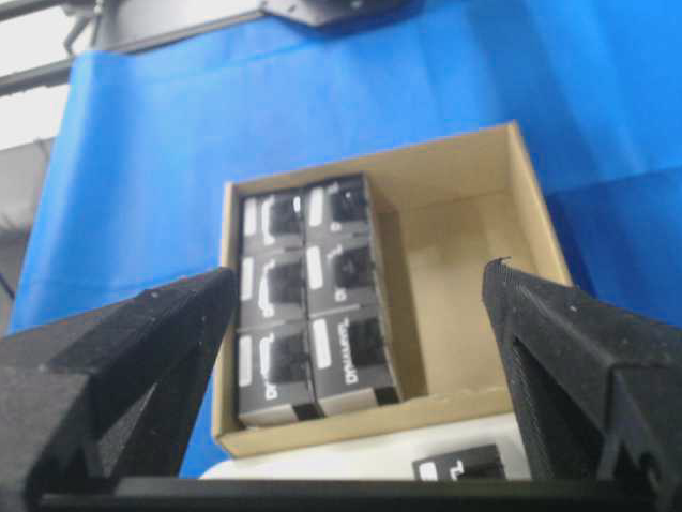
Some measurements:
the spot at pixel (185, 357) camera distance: 0.132 metres.
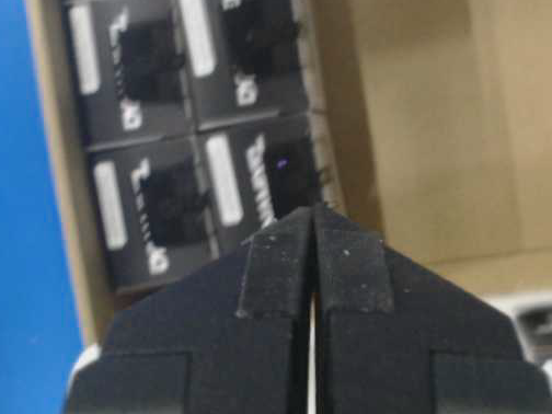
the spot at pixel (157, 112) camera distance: 0.295 metres.
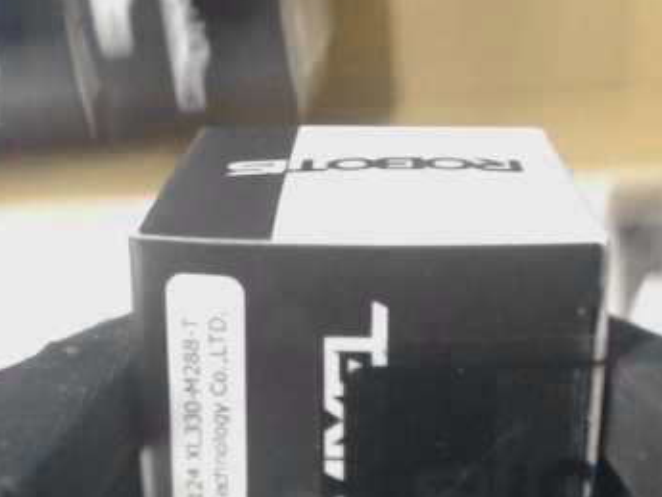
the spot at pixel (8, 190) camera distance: 0.292 metres.
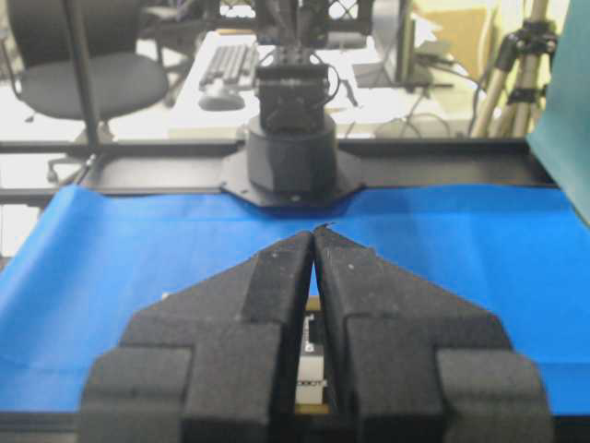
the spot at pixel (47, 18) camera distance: 2.124 metres.
